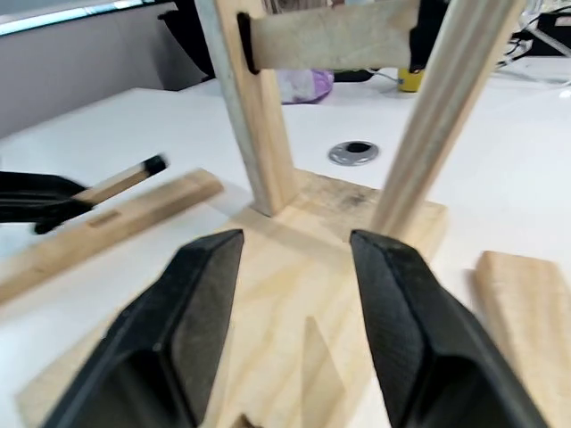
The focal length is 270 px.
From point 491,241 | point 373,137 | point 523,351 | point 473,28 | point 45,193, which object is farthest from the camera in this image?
point 373,137

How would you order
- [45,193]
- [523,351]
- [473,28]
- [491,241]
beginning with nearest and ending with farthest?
[473,28]
[523,351]
[491,241]
[45,193]

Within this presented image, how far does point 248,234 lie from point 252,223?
0.039ft

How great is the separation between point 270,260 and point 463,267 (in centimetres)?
12.2

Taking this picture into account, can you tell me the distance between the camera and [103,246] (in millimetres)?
246

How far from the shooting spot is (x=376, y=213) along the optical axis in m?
0.15

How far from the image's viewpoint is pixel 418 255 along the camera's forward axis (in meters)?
0.07

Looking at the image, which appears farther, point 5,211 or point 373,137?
point 373,137

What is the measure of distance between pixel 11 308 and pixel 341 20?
0.31 metres

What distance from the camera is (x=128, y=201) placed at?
0.888 feet

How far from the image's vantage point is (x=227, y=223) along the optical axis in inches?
8.32

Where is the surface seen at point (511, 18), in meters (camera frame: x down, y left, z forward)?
(-0.065, -0.069, 0.081)

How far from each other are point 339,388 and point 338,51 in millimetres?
149

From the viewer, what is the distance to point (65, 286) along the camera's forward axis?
0.733 ft

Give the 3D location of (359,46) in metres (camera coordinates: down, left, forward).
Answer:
(-0.080, -0.032, 0.120)

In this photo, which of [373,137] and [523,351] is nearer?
[523,351]

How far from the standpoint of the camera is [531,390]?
4.01 inches

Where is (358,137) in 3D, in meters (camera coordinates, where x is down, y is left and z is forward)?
(-0.114, -0.088, 0.343)

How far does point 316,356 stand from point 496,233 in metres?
0.16

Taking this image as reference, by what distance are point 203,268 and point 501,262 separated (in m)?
0.16

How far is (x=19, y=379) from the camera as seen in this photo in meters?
0.17

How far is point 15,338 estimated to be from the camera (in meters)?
0.19

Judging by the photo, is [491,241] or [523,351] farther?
[491,241]
